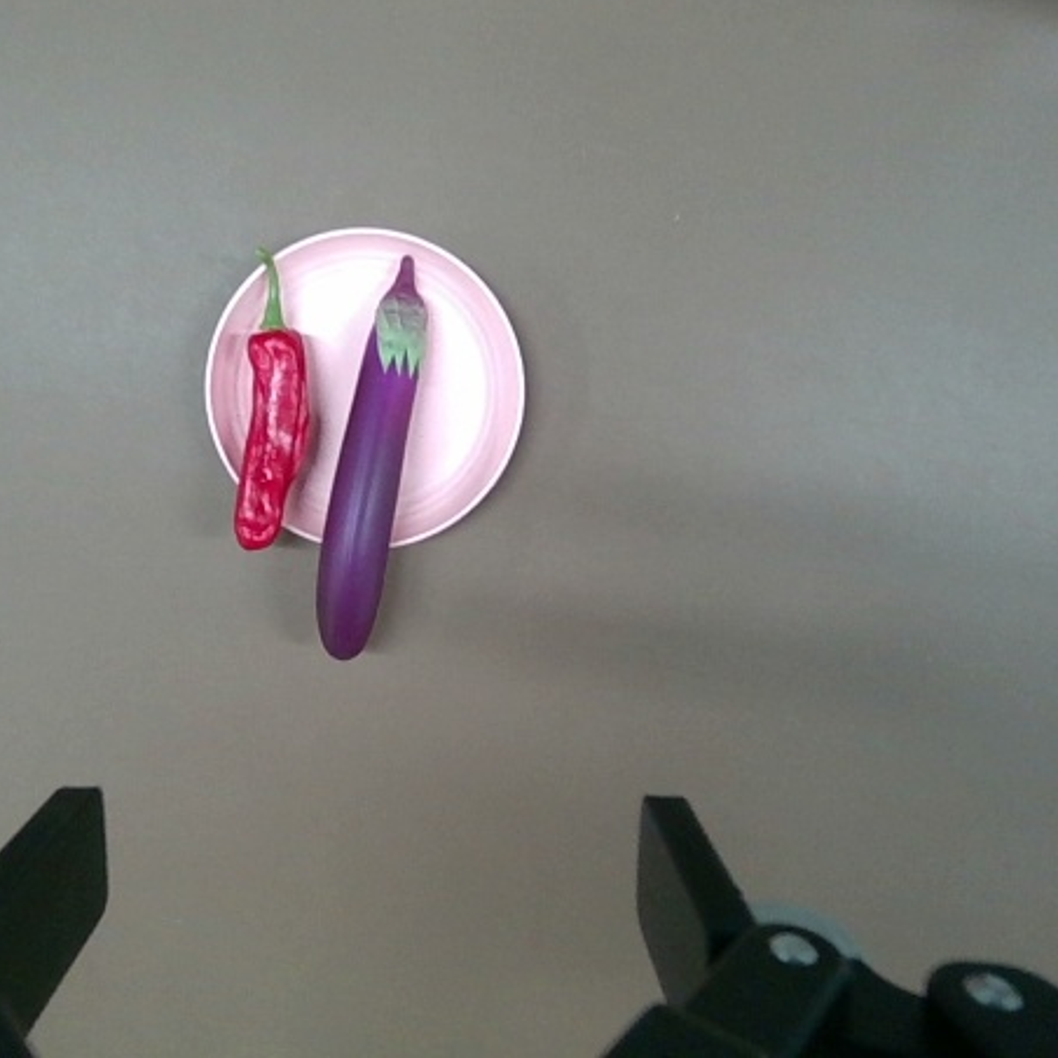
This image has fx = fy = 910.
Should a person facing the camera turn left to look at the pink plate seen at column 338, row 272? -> no
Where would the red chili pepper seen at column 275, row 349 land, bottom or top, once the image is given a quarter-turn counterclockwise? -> bottom
